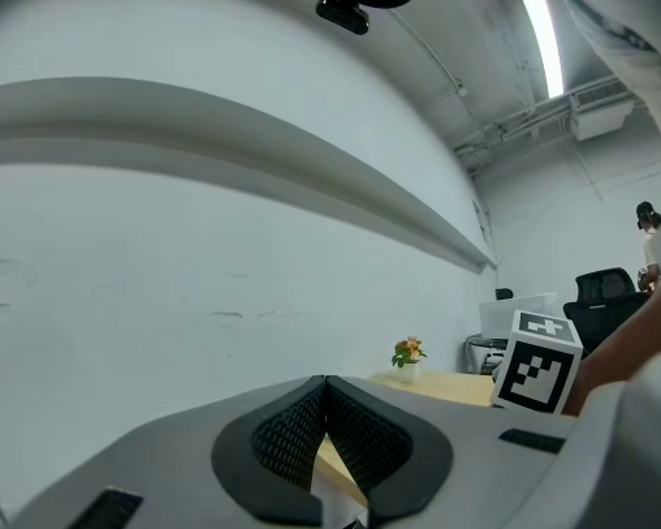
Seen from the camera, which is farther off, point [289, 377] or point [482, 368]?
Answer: Point [482, 368]
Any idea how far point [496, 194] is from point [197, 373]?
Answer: Around 3805 millimetres
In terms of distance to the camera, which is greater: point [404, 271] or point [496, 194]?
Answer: Point [496, 194]
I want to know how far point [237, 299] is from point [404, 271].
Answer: Around 738 millimetres
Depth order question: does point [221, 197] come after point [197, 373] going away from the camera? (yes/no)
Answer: Yes
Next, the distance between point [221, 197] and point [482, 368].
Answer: Around 2230 millimetres
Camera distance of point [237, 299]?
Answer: Around 455 millimetres
